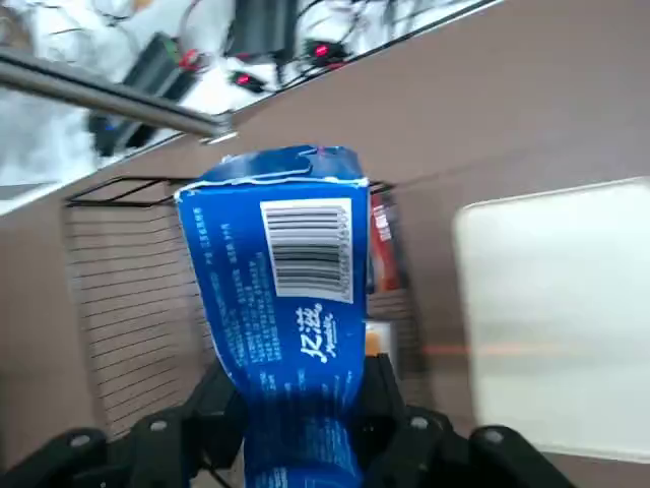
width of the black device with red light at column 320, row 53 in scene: 45 mm.
